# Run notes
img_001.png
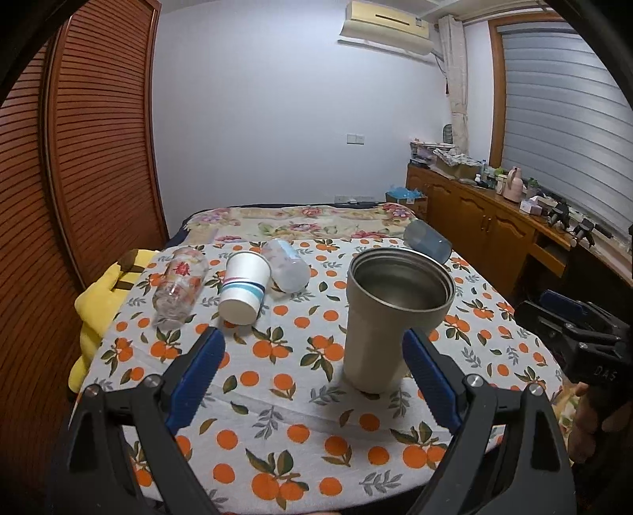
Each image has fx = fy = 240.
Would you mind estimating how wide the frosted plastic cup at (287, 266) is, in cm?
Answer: Close to 5.3 cm.
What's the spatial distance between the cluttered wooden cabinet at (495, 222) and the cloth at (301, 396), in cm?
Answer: About 160.5 cm.
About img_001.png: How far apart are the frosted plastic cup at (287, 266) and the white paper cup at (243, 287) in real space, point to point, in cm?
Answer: roughly 8.0 cm
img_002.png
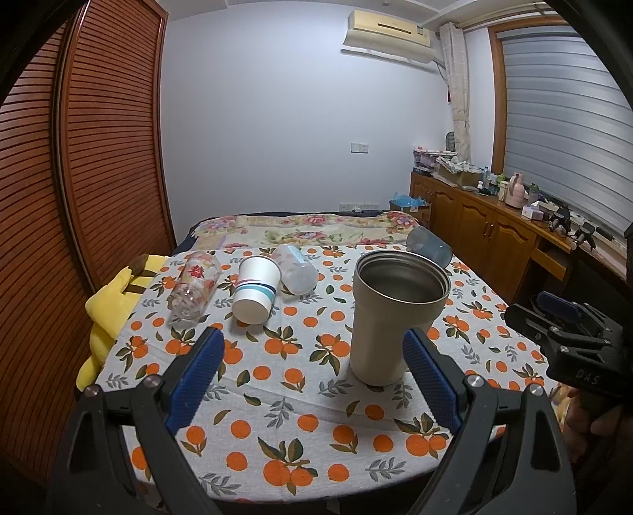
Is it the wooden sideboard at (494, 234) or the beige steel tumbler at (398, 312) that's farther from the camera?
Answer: The wooden sideboard lies farther out.
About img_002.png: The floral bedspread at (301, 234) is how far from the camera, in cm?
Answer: The camera is 129.4 cm from the floral bedspread at (301, 234).
